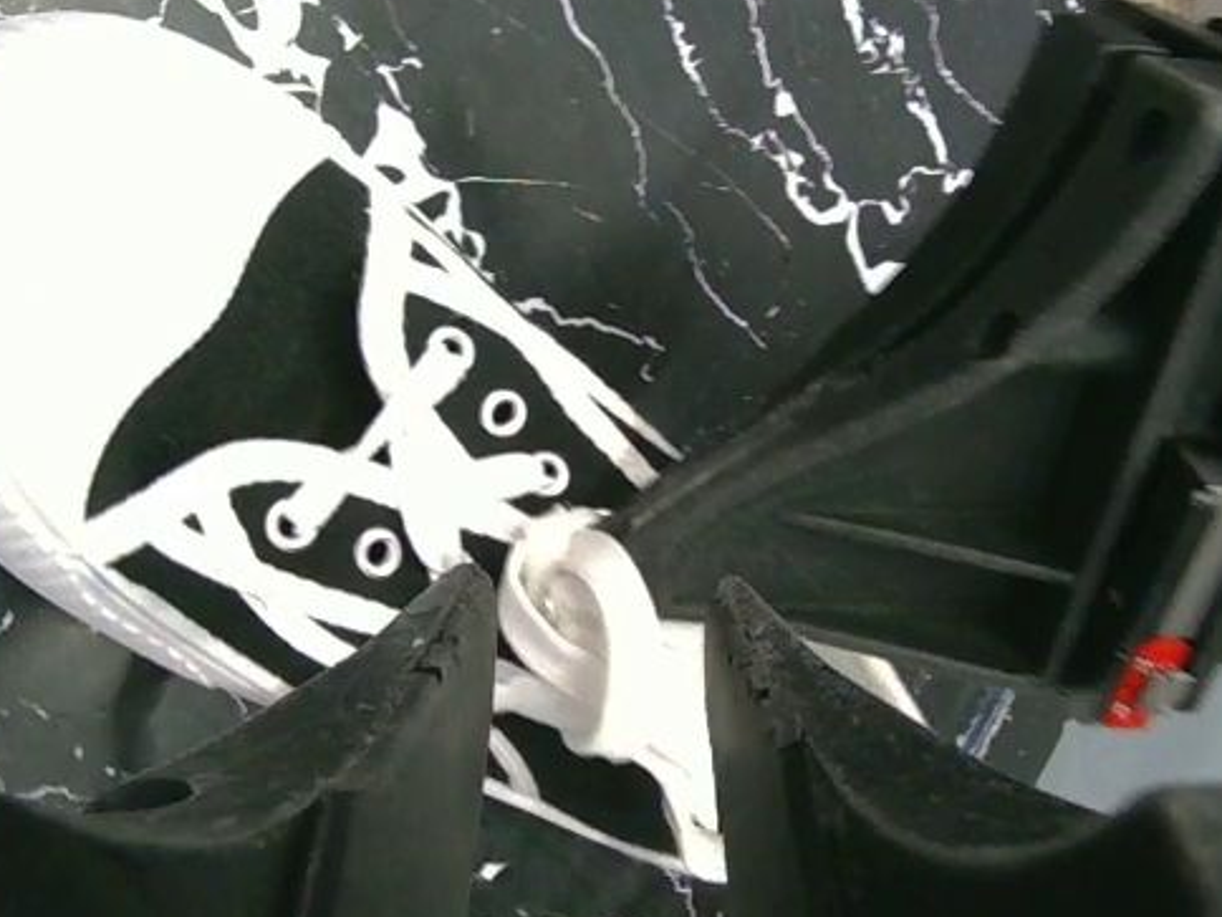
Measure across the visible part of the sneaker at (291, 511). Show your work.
True size: about 8.8 cm
Endpoints: (192, 677), (451, 246)
Size in pixels = sqrt((451 - 192)^2 + (677 - 246)^2) = 503 px
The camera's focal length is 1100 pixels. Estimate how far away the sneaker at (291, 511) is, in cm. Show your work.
Distance = focal length * true size / size in pixels = 1100 * 8.8 / 503 = 19.2 cm
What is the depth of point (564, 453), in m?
0.20
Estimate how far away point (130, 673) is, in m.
0.21
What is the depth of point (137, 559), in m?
0.17
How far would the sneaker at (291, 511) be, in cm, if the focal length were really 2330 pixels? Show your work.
Distance = focal length * true size / size in pixels = 2330 * 8.8 / 503 = 40.8 cm
